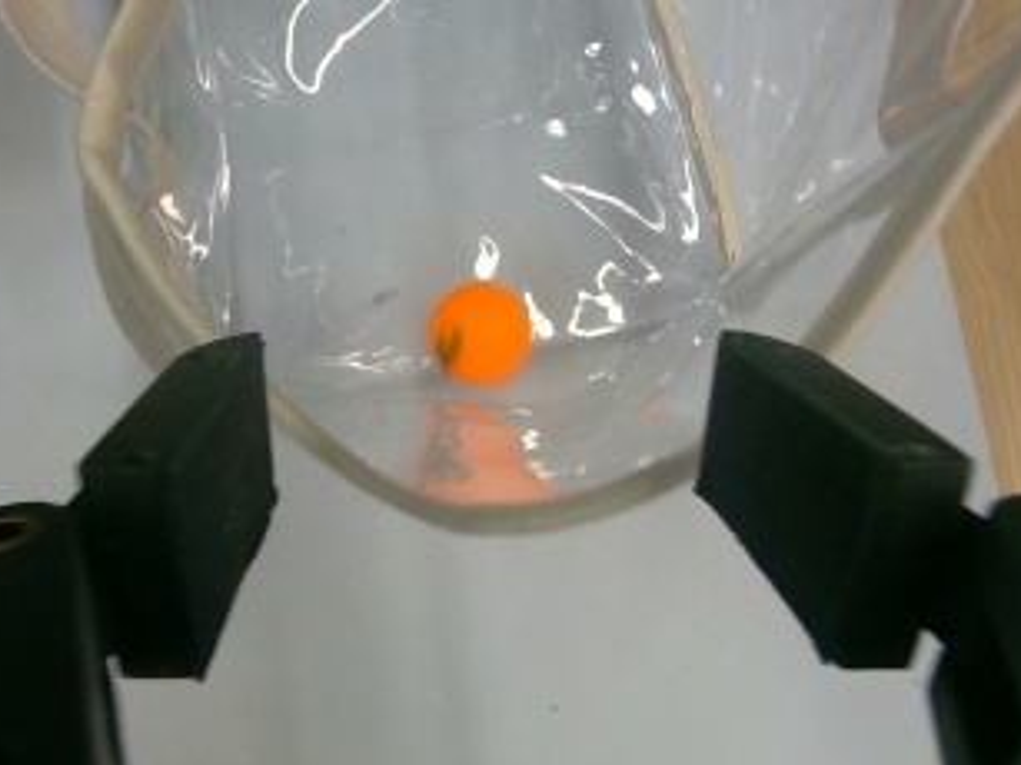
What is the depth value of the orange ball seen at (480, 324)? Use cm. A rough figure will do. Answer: The camera is 30 cm from the orange ball seen at (480, 324).
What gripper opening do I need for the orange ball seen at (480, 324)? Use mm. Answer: 43 mm wide.
